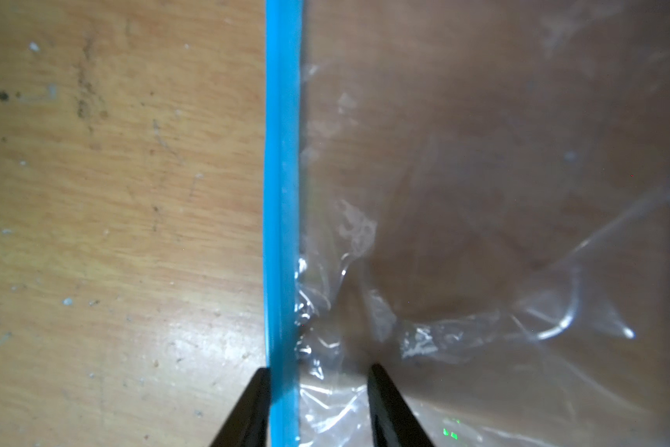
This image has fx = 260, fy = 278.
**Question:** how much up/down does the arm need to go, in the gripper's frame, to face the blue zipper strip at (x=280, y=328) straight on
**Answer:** up 0.017 m

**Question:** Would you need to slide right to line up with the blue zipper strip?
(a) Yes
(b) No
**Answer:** (b) No

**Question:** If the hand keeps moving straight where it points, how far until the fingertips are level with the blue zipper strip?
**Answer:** 0.007 m

